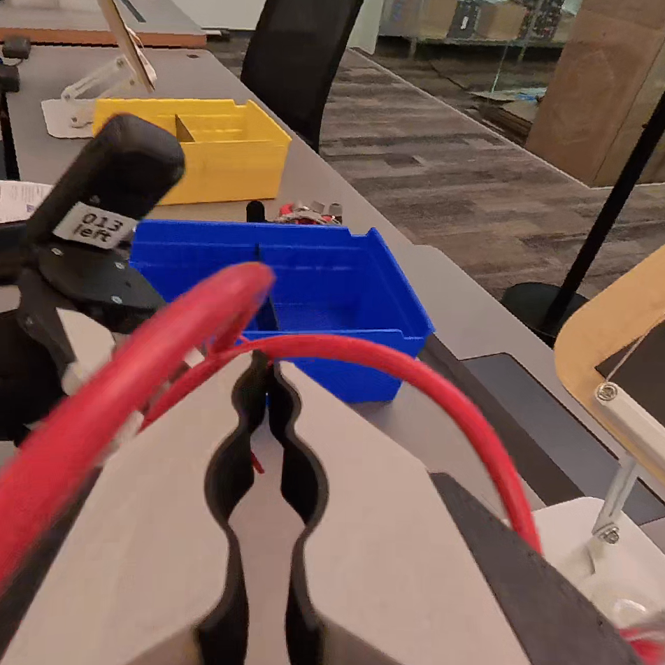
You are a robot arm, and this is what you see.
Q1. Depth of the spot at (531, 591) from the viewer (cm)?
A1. 7.3cm

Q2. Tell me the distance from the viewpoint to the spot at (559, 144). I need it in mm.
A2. 3560mm

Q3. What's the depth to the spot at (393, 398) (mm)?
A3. 620mm

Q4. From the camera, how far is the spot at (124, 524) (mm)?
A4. 77mm

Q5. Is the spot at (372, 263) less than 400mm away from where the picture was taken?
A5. no

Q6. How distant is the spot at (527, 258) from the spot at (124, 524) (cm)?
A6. 268.2cm

